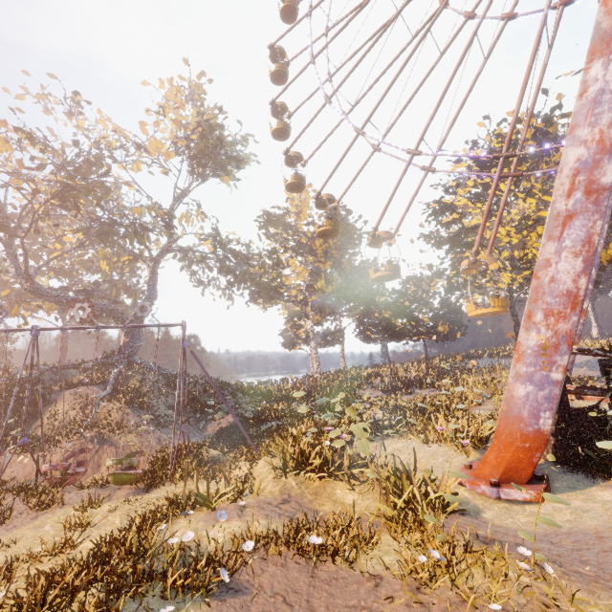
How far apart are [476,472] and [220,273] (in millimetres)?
33425

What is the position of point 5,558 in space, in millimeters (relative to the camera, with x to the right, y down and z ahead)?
(-6914, 5815, 7035)

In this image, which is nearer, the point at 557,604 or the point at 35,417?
the point at 557,604

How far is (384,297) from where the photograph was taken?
48875 mm

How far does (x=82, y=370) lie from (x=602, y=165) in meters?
31.2

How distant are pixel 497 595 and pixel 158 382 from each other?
24.8m

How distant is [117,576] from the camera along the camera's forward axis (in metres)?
5.08

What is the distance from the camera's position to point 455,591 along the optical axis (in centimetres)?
480

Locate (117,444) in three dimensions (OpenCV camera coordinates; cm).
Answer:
(-1027, 751, 1664)

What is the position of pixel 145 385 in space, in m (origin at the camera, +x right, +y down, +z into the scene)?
(-12.10, 6.03, 23.12)

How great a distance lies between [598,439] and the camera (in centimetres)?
959

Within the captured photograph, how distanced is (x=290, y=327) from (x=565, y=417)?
1771 inches

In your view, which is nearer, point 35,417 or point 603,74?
point 603,74

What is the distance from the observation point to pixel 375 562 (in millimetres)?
5648

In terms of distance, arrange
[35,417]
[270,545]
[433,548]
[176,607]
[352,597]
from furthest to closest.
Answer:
1. [35,417]
2. [270,545]
3. [433,548]
4. [352,597]
5. [176,607]

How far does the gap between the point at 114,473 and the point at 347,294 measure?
4139 centimetres

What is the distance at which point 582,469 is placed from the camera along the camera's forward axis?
9789 millimetres

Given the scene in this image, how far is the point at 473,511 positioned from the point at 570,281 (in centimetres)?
682

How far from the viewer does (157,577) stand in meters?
5.26

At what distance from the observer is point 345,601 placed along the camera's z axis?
493cm

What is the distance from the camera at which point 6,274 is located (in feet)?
123

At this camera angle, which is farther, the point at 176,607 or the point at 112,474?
the point at 112,474

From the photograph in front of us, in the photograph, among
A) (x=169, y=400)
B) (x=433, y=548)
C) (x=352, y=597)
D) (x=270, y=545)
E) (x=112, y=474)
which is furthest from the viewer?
(x=169, y=400)
